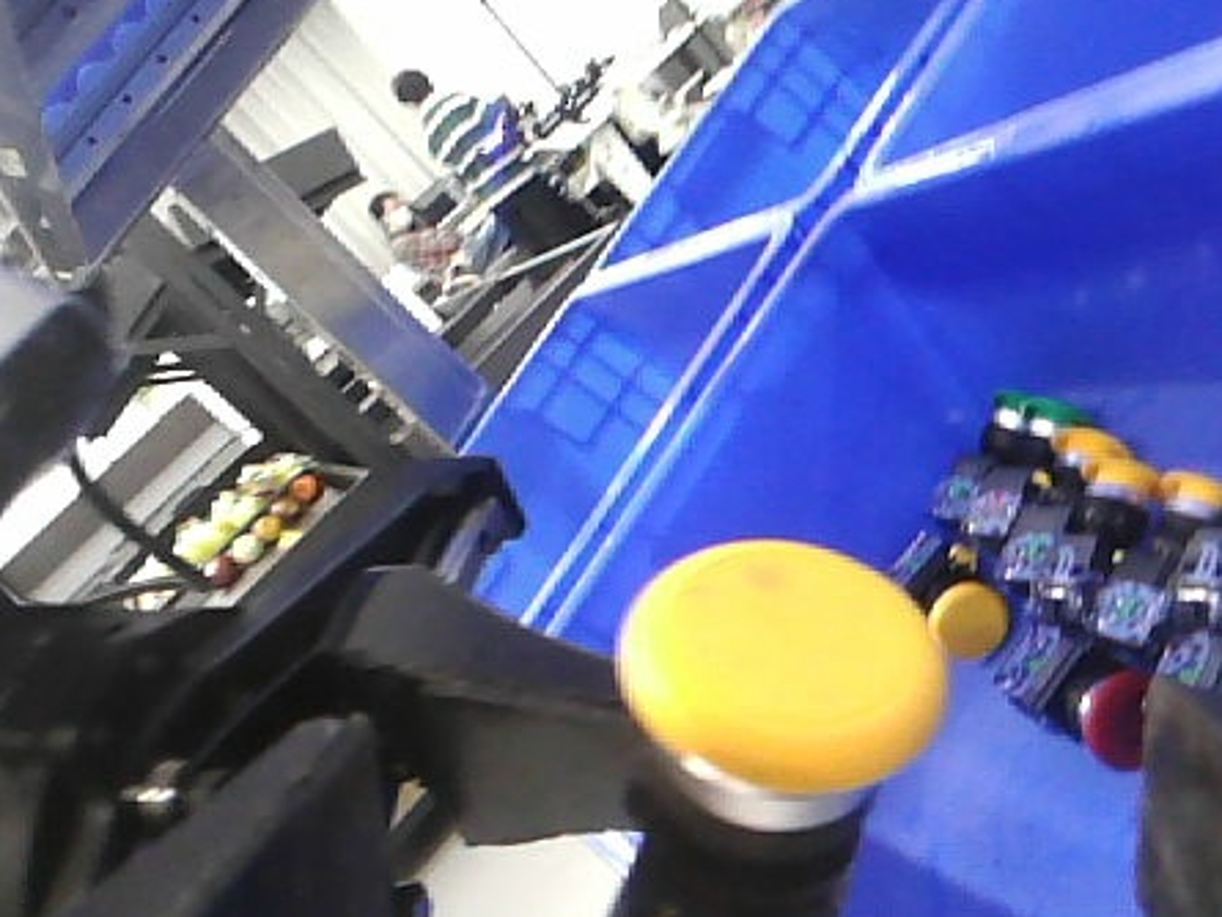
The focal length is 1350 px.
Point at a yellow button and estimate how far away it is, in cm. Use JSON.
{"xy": [775, 663], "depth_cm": 15.6}
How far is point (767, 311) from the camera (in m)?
0.667
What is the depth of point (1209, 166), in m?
0.481
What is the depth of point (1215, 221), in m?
0.507
